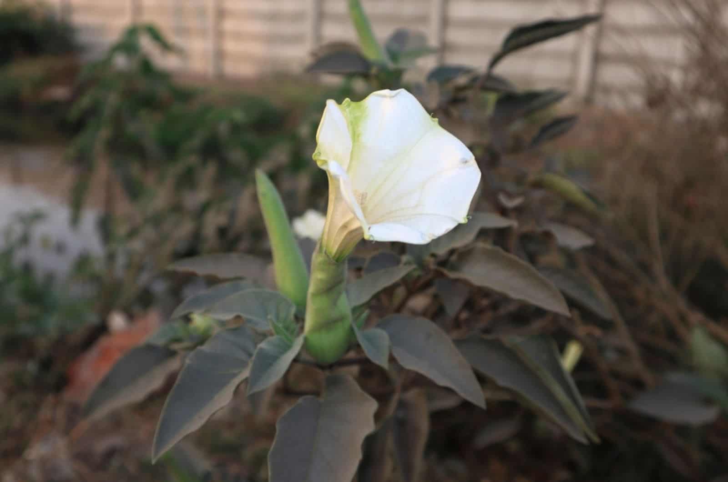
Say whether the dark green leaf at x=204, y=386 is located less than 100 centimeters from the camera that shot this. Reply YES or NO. YES
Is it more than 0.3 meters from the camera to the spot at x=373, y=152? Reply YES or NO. YES
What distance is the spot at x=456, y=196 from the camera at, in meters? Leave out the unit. 0.607
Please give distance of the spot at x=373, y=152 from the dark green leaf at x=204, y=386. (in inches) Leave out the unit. 6.7
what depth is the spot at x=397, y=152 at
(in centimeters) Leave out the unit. 62.0
